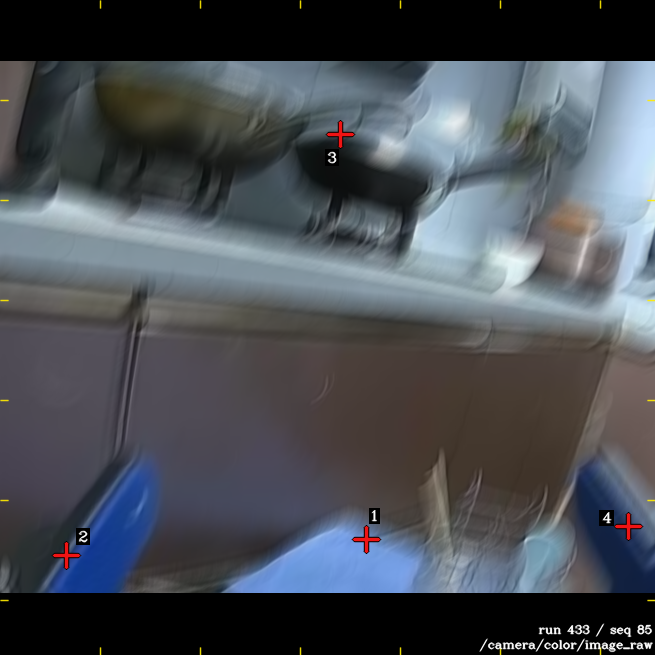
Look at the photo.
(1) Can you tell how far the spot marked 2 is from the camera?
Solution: 3.2 inches
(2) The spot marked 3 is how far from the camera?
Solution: 38.1 inches
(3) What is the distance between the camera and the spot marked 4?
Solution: 3.4 inches
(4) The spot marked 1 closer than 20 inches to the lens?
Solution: no
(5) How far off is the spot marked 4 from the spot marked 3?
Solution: 37.7 inches
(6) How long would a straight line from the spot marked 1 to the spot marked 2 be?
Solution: 26.6 inches
